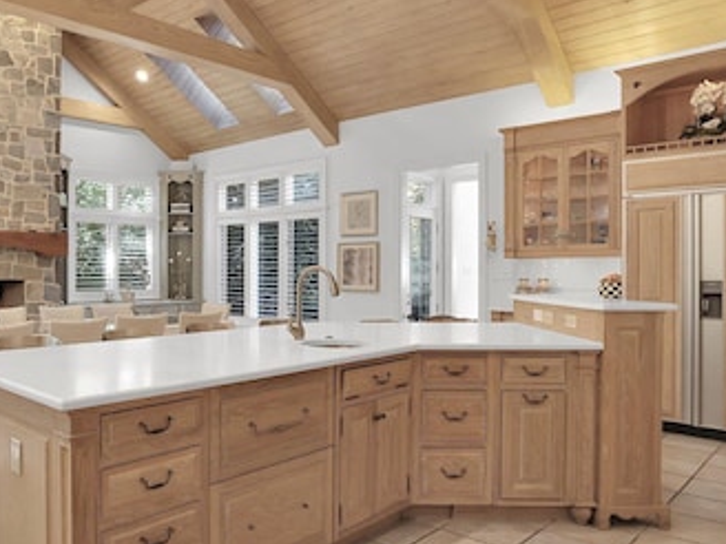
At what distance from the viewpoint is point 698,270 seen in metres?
5.02

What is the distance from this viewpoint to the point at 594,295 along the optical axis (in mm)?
5918

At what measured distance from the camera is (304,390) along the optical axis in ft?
7.82

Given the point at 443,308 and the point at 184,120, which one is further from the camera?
the point at 184,120

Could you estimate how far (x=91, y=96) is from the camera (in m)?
8.34

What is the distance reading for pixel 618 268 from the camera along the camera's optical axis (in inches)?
227

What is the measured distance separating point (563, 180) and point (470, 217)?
1.44m

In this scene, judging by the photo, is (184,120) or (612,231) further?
(184,120)

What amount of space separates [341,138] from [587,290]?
352 cm

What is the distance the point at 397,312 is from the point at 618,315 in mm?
4114

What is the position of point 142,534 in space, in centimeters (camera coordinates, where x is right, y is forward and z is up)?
(-70, 180, -83)

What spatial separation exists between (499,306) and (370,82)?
9.44 ft

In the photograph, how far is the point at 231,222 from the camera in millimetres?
9020

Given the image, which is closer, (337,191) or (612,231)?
(612,231)

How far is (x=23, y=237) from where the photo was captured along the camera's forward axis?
21.9 ft

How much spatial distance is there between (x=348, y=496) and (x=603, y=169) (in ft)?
13.6

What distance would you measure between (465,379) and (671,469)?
1975 millimetres

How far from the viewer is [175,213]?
30.4 ft

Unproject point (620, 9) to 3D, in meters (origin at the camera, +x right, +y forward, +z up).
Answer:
(2.05, 5.48, 2.16)

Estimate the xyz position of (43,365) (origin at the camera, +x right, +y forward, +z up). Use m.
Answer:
(-1.18, 2.05, -0.35)

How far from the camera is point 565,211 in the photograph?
19.3 ft

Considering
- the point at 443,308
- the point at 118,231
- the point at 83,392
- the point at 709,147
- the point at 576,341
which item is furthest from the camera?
the point at 118,231

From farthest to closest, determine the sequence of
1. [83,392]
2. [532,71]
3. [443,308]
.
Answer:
[443,308] → [532,71] → [83,392]
